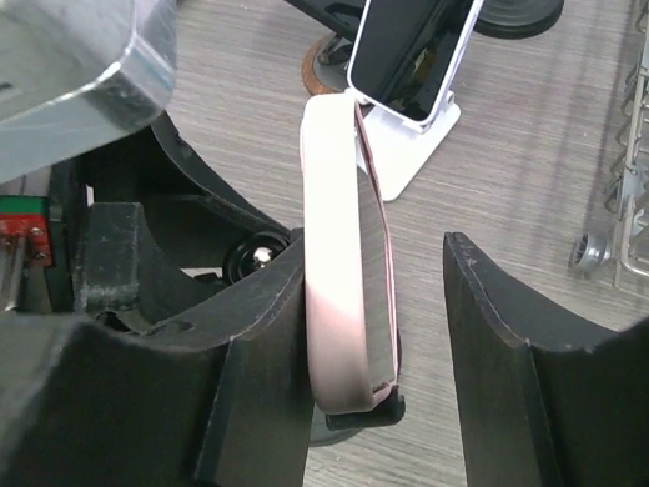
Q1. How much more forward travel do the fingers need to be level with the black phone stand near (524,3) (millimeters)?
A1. 350

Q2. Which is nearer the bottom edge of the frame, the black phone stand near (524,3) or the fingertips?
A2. the fingertips

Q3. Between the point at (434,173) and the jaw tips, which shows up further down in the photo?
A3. the jaw tips

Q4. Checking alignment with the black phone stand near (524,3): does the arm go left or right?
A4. right

